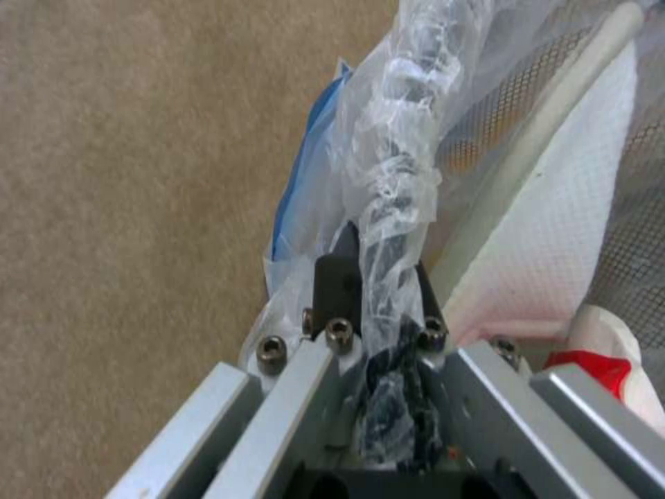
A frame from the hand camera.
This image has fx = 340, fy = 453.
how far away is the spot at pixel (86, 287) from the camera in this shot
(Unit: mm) 312
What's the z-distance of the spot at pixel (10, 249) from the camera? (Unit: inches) 11.7
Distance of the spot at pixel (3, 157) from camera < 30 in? Yes
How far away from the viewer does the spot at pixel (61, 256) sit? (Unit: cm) 31.1
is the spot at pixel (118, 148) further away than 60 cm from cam No
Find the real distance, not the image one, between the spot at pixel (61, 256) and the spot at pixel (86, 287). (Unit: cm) 3.1
